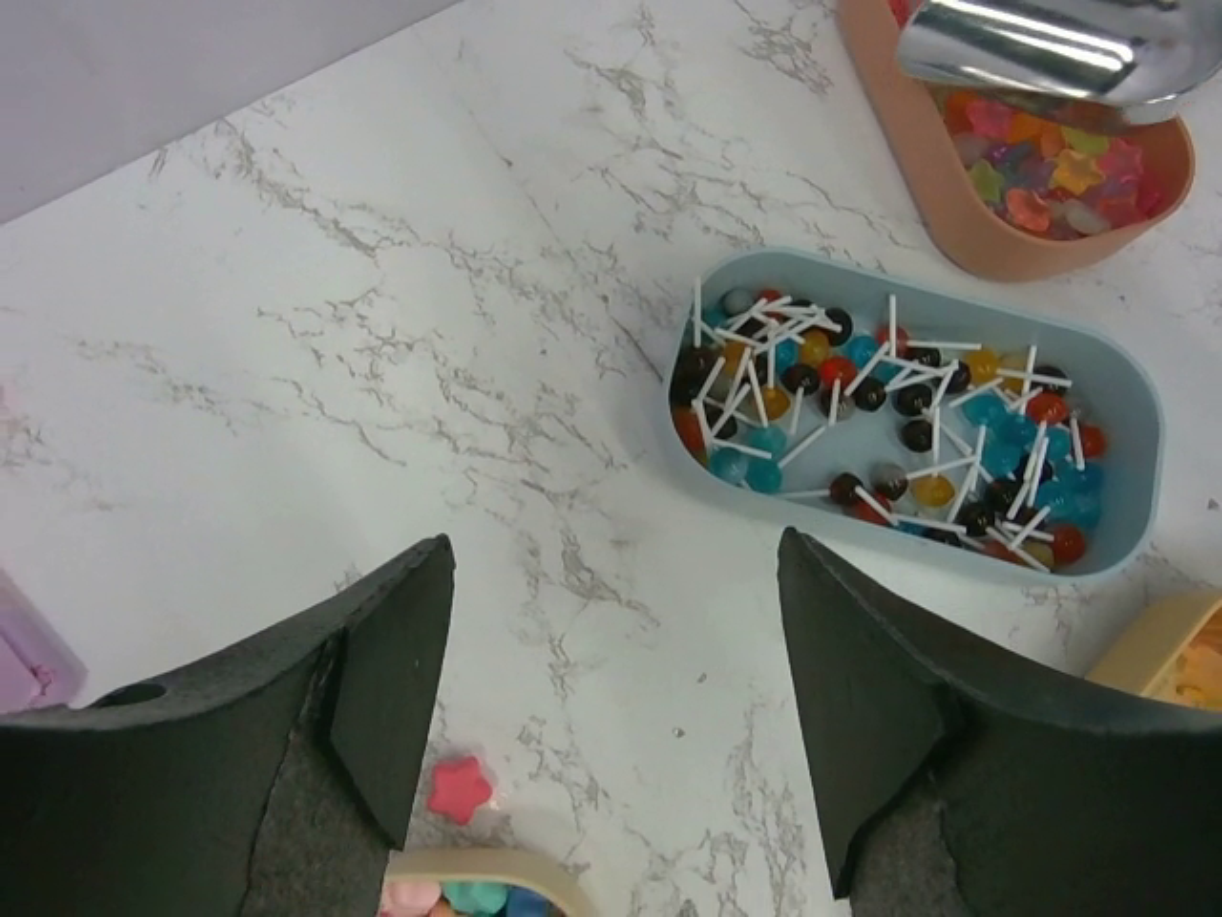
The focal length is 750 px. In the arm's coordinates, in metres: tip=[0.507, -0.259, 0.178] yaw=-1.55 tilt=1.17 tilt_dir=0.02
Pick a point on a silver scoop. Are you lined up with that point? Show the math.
Silver scoop: at (1096, 65)
Where the gripper would land if it went straight down: (616, 620)
Gap right in the picture ≈ 0.178 m
Gap up in the picture ≈ 0.192 m
Picture right, in the arm's axes = (cos(yaw), sin(yaw)) = (cos(-1.55), sin(-1.55)) = (0.021, -1.000)
Picture up, in the arm's axes = (-sin(yaw), cos(yaw)) = (1.000, 0.021)
Move = gap right · picture right + gap up · picture up = 0.178 · (0.021, -1.000) + 0.192 · (1.000, 0.021) = (0.196, -0.174) m
New position = tip + move = (0.507, -0.259) + (0.196, -0.174) = (0.703, -0.433) m
Distance to move = √(0.196² + (-0.174)²) = 0.262 m
Lined up (within 0.02 m)? 0.262 ≥ 0.02, so no
